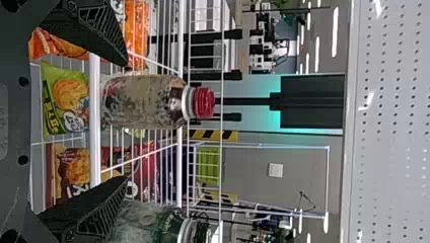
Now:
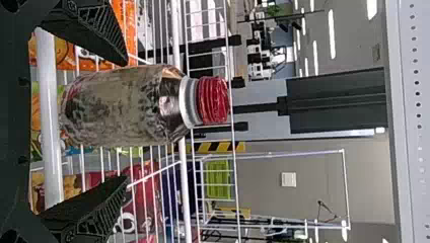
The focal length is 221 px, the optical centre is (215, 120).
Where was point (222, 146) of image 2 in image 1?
[216, 134]
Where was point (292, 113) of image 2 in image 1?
[283, 109]
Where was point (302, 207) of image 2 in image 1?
[286, 196]
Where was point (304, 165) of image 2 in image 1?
[292, 158]
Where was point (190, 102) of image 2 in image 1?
[188, 103]
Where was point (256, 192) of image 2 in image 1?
[244, 180]
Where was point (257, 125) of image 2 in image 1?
[249, 117]
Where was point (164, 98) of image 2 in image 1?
[172, 100]
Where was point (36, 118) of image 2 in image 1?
[62, 99]
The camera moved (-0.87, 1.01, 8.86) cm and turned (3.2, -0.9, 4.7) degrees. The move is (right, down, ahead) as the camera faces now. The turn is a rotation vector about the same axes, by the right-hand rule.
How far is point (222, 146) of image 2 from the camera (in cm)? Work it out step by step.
Match in image 1: (216, 134)
Lens distortion: small
With the camera's turn undone = (216, 134) rotated by (-3.2, 0.9, -4.7) degrees = (221, 146)
Parallax in x = 221 - 222 = -1 px, too small to triangulate
Depth by eye ≈ 207.3 cm
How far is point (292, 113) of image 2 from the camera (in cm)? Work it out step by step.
Match in image 1: (283, 109)
Lens distortion: small
With the camera's turn undone = (283, 109) rotated by (-3.2, 0.9, -4.7) degrees = (286, 116)
Parallax in x = 286 - 292 = -6 px, too small to triangulate
Depth by eye ≈ 125.2 cm
